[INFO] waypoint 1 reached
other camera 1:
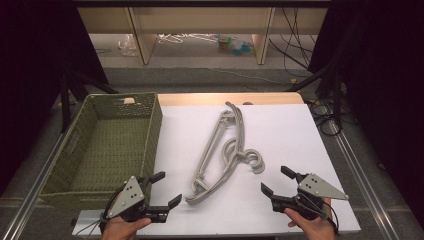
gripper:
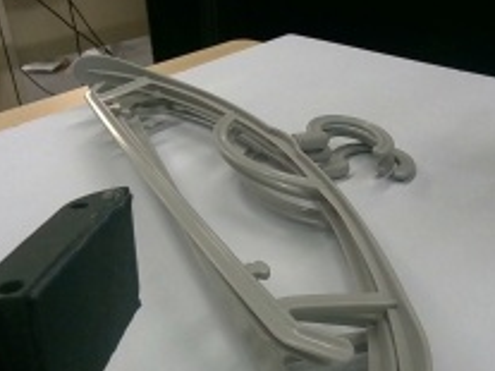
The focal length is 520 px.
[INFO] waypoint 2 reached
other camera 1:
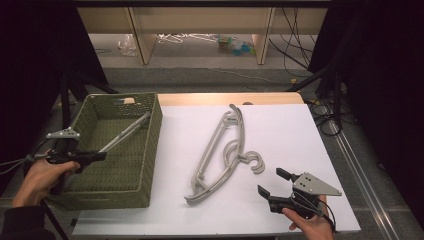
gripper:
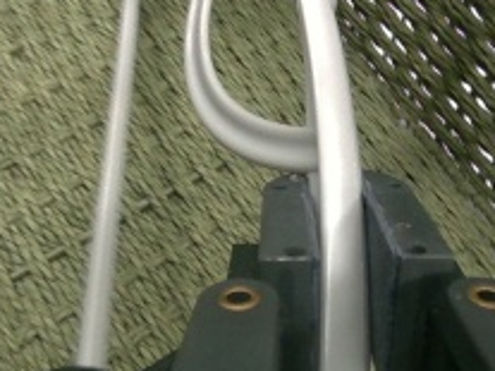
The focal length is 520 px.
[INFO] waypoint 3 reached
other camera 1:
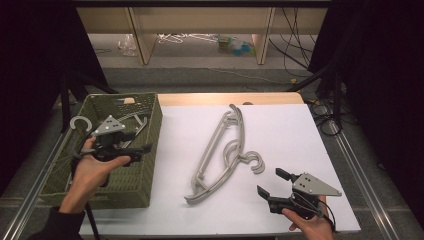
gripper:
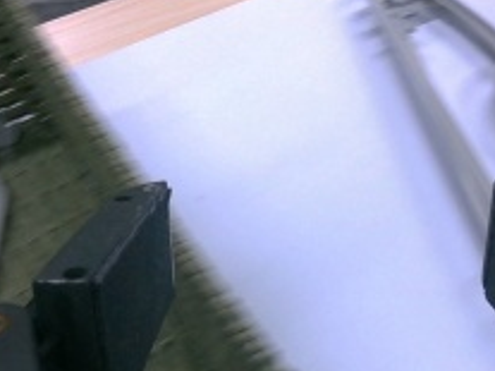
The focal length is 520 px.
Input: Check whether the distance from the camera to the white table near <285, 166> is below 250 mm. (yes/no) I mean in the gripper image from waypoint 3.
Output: No
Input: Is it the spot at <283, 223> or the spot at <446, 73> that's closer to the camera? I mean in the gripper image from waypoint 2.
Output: The spot at <283, 223>
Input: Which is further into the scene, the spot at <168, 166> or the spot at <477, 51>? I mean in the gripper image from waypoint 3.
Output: The spot at <477, 51>
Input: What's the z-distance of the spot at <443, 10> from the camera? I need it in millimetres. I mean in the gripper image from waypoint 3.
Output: 423 mm
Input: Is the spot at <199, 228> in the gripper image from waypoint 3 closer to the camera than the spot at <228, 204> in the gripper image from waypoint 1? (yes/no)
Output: Yes
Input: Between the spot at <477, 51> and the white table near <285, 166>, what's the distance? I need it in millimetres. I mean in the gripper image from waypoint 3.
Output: 197 mm
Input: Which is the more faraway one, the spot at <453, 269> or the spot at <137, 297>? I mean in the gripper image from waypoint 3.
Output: The spot at <453, 269>
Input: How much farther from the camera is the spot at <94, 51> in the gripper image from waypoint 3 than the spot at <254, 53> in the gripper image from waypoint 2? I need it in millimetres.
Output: 166 mm
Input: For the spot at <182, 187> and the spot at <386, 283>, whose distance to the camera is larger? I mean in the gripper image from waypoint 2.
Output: The spot at <182, 187>
